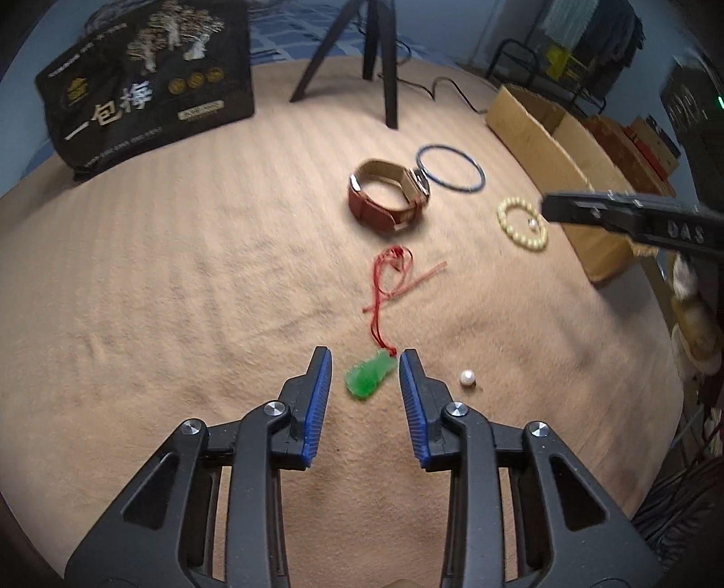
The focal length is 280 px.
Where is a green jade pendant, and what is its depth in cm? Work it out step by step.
Location: (368, 374)
Edges: (360, 363), (380, 383)
Apparent size = sqrt((380 - 360)^2 + (383 - 363)^2) = 28 px
Physical size: about 1.5 cm
Distance from the camera = focal length * physical size / apparent size = 280 * 1.5 / 28 = 15.0 cm
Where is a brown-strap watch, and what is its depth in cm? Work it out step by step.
Location: (380, 219)
Edges: (348, 187), (424, 207)
Apparent size = sqrt((424 - 348)^2 + (207 - 187)^2) = 79 px
Physical size: about 5.5 cm
Distance from the camera = focal length * physical size / apparent size = 280 * 5.5 / 79 = 19.5 cm
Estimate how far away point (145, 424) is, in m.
0.11
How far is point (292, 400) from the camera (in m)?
0.08
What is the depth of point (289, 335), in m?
0.15
